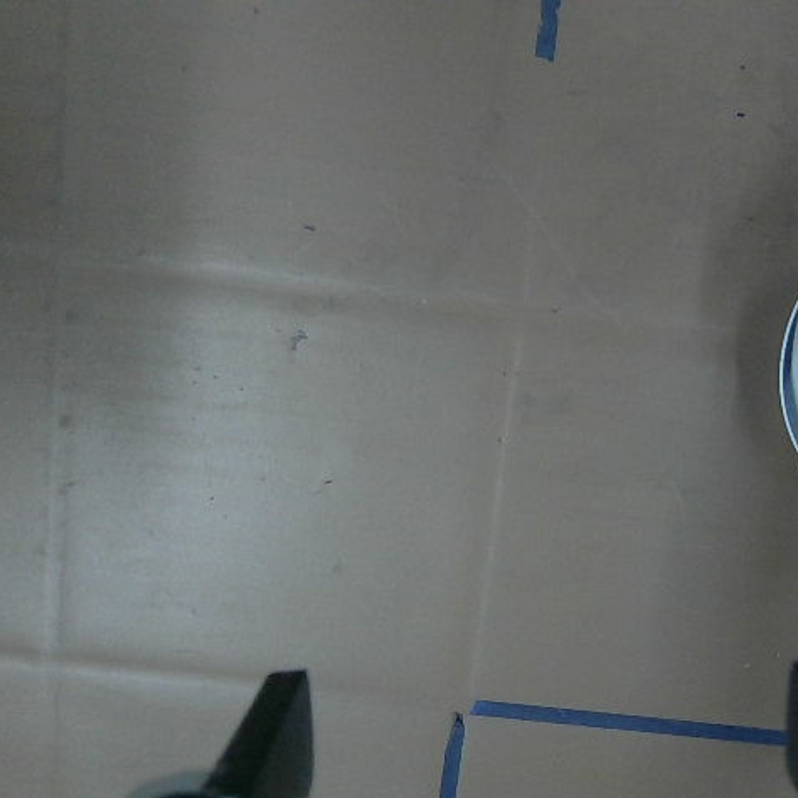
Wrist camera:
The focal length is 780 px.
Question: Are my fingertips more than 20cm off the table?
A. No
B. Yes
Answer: B. Yes

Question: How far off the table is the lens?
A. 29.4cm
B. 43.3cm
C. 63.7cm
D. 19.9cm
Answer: B. 43.3cm

